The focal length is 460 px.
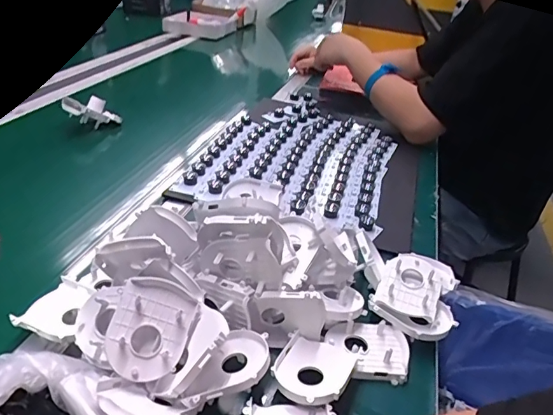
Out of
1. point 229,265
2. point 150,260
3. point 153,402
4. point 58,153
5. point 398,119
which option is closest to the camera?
point 153,402

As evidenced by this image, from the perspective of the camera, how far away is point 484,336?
30.48 inches

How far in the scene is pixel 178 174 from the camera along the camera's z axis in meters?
0.70

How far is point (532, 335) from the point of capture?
0.75 m

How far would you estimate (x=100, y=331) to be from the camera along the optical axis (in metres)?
0.41

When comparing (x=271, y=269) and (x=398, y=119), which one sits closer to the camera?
(x=271, y=269)

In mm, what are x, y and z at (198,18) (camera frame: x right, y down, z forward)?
(-263, -641, 1575)

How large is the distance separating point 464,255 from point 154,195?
2.472 ft

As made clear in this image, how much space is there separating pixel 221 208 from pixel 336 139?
0.47 meters

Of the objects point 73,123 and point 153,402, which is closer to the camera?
point 153,402

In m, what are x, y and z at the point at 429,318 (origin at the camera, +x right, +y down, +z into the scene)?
(0.159, 0.115, 0.483)

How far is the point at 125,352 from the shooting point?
1.241 ft

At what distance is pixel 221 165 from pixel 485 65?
0.41m

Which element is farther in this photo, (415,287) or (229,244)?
(415,287)

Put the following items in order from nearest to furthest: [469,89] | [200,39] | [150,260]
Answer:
1. [150,260]
2. [469,89]
3. [200,39]

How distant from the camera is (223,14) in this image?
1.54 metres

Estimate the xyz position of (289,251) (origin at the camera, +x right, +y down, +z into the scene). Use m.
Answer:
(0.013, 0.045, 0.478)

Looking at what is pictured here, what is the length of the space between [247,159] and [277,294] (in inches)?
15.09

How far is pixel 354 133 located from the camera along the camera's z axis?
901 mm

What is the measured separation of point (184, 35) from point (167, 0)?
0.33 m

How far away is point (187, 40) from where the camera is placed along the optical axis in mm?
1406

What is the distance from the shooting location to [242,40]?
1.60m

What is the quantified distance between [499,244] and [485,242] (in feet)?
0.14
